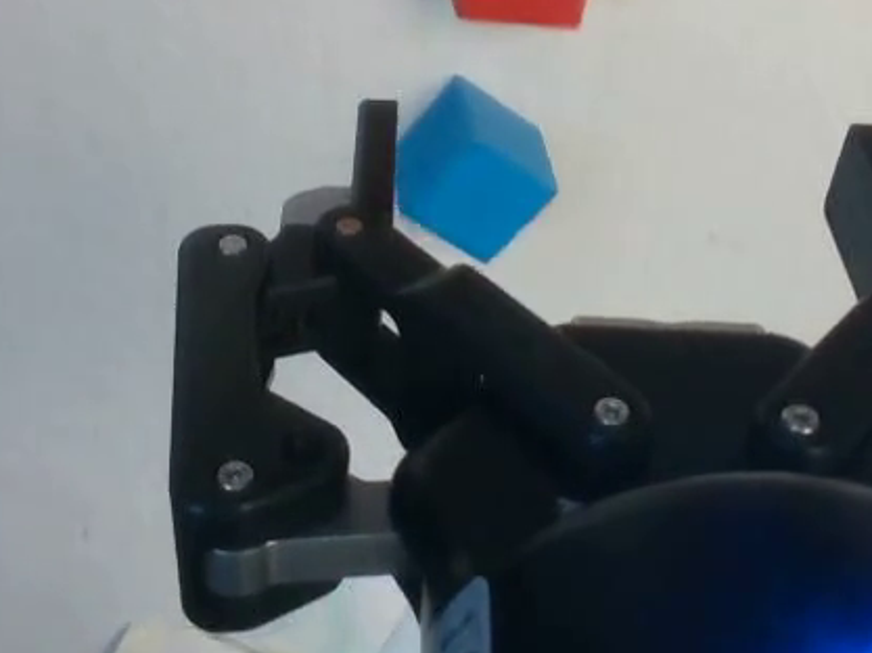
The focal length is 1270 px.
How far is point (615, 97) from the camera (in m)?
0.570
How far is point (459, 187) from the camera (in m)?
0.531
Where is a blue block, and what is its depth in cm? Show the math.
Pixel: (475, 181)
Endpoints: (434, 231), (514, 111)
Apparent size = √((514 − 434)² + (231 − 111)²) = 144 px
Actual size ≈ 6.6 cm
Depth = focal length × actual size / apparent size = 1270 × 6.6 / 144 = 58.2 cm
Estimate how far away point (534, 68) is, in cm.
55.5
